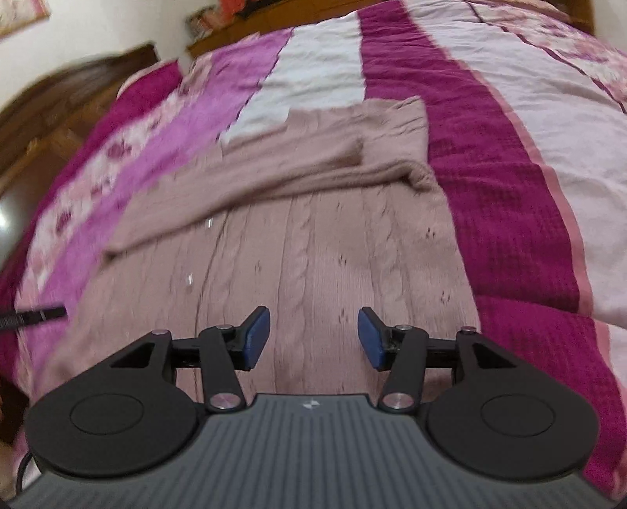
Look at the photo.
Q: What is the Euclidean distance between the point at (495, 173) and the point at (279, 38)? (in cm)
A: roughly 119.4 centimetres
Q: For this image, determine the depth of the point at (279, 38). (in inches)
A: roughly 40.5 inches
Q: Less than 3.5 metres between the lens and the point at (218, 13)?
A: yes
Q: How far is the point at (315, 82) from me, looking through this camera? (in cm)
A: roughly 55.7 centimetres
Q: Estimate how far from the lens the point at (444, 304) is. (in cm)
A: roughly 16.1 centimetres
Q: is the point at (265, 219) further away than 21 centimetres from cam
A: yes
